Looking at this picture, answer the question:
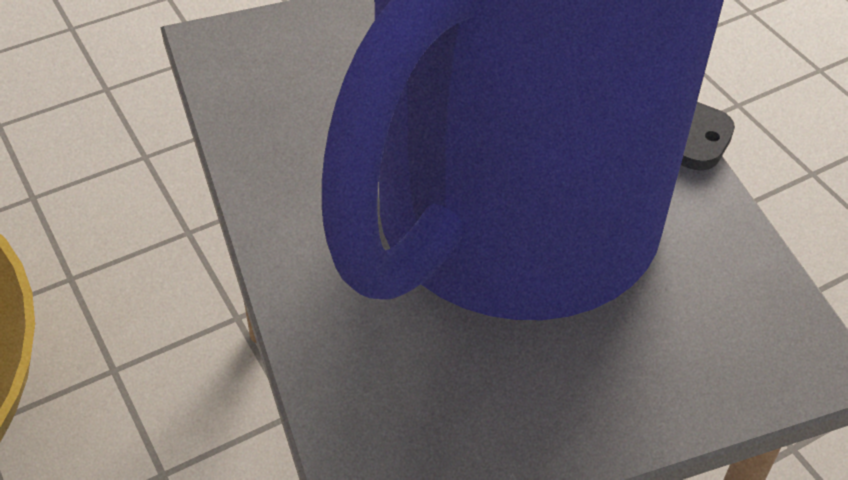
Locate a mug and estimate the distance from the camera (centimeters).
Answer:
(512, 148), 22.1 centimeters

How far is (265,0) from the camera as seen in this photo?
1.819 ft

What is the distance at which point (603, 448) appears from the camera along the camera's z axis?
0.24 metres

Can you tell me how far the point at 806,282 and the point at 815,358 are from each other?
0.02 metres

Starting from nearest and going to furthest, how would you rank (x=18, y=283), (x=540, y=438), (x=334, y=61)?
(x=540, y=438) → (x=334, y=61) → (x=18, y=283)

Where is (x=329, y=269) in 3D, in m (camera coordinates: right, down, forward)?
(-0.023, 0.007, 0.272)

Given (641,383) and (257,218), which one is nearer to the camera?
(641,383)

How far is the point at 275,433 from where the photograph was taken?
0.40m

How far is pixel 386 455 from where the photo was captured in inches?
9.43

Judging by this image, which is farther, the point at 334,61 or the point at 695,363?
the point at 334,61

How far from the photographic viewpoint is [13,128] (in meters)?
0.49

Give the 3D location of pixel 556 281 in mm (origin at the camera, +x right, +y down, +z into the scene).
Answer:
(29, 9, 252)

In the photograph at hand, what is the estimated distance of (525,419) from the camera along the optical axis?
0.806 feet

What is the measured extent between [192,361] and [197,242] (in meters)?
0.06

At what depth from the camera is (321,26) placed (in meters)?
0.33

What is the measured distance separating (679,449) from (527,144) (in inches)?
2.94

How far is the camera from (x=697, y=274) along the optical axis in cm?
27.2

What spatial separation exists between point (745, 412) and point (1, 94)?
0.38 meters
